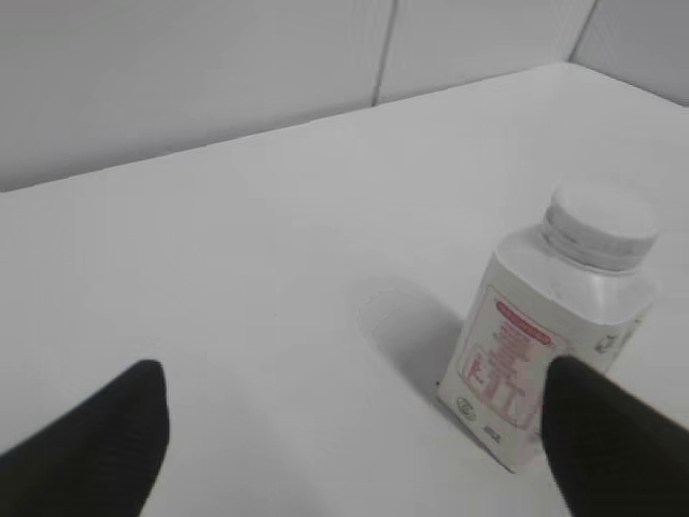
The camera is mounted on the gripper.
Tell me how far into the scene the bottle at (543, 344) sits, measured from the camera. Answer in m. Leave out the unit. 0.230
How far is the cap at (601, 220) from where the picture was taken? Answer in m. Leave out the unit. 0.216
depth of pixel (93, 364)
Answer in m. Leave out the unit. 0.287
